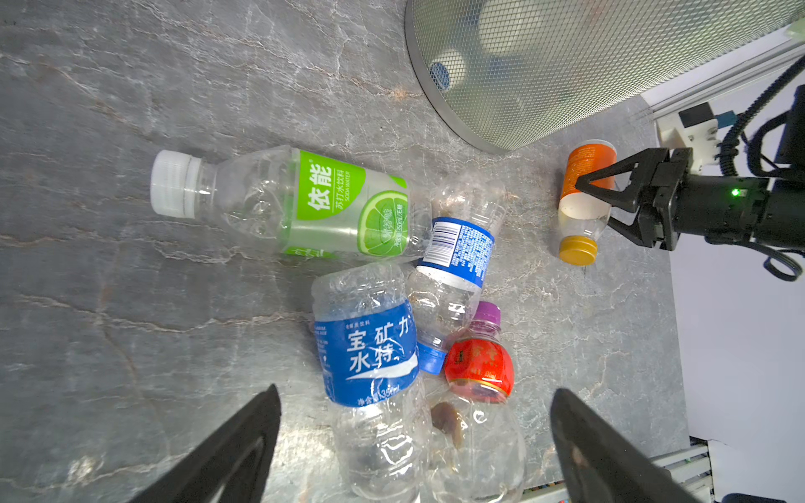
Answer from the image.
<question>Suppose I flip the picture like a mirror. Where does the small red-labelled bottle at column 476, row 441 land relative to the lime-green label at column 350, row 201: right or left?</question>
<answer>Left</answer>
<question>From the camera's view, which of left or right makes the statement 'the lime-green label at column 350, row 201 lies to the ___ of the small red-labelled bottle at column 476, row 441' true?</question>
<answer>Left</answer>
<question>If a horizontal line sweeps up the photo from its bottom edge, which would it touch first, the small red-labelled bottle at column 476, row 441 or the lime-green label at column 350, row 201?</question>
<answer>The small red-labelled bottle</answer>
